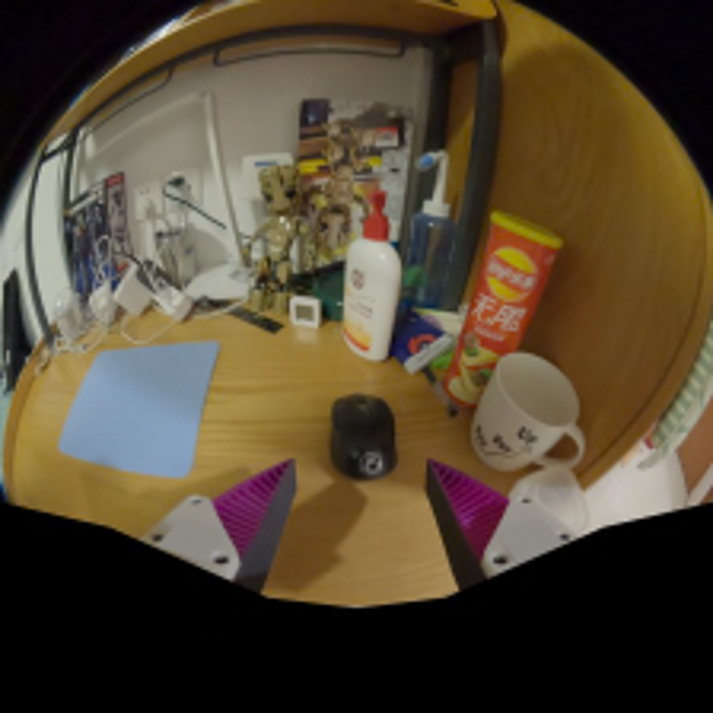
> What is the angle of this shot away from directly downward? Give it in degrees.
50
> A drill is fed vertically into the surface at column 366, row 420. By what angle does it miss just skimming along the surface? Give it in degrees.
82
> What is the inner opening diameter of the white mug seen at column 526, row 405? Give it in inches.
3.4
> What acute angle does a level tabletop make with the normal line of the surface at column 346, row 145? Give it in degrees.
1
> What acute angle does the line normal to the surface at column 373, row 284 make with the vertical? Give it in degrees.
89
